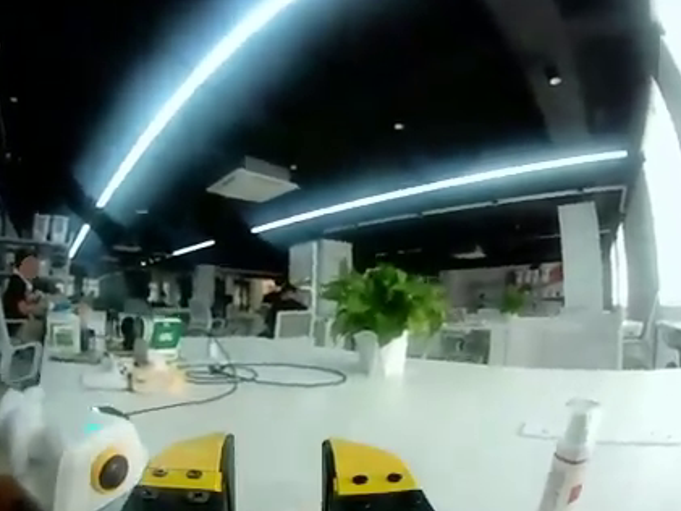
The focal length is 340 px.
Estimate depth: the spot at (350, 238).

548 cm

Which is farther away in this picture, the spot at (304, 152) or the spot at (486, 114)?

the spot at (304, 152)

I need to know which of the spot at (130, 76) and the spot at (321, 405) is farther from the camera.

the spot at (130, 76)

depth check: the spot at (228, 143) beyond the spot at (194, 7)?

yes

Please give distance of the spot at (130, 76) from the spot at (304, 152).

195 cm

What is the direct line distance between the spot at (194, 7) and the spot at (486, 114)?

247 cm

